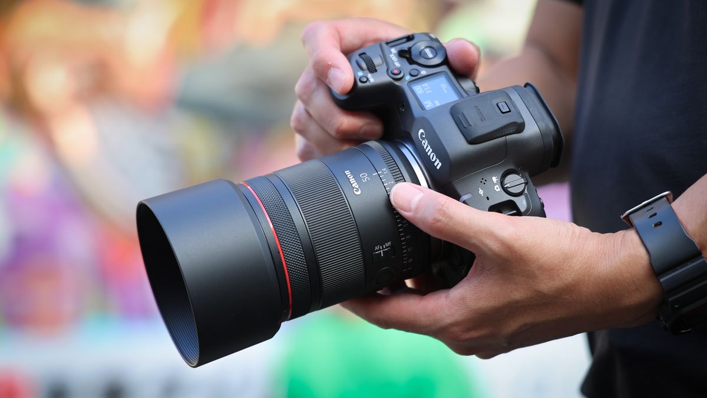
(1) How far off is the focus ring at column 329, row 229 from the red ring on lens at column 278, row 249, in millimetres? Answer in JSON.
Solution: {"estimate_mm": 29}
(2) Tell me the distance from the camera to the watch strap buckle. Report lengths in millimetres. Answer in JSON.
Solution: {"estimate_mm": 473}
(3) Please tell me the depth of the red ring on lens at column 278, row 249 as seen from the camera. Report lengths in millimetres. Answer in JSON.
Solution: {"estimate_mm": 486}
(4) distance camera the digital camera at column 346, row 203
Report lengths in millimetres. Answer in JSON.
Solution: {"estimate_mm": 501}
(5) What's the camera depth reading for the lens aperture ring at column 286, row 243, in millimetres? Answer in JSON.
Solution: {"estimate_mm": 489}
